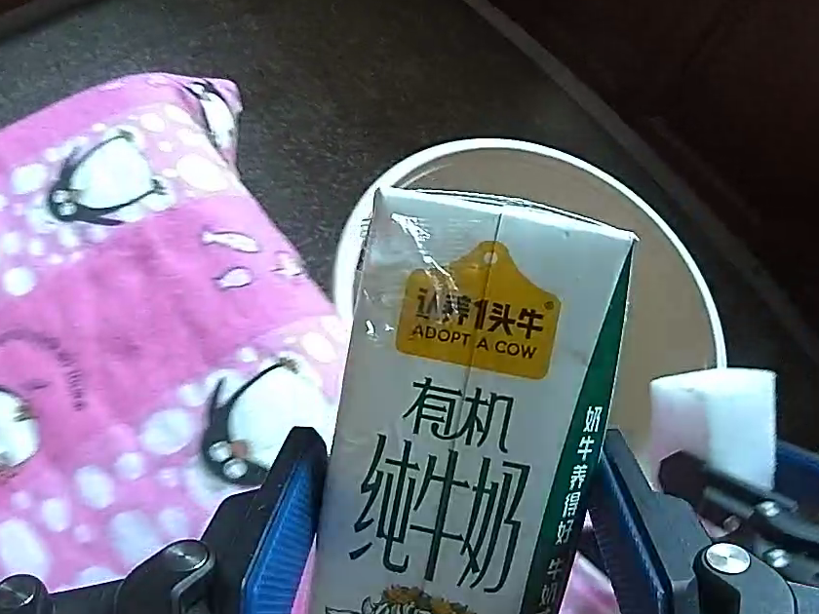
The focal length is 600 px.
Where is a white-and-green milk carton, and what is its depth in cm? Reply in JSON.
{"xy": [464, 483], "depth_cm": 10.0}
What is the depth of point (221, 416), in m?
0.20
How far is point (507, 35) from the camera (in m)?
1.21
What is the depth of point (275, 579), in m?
0.08
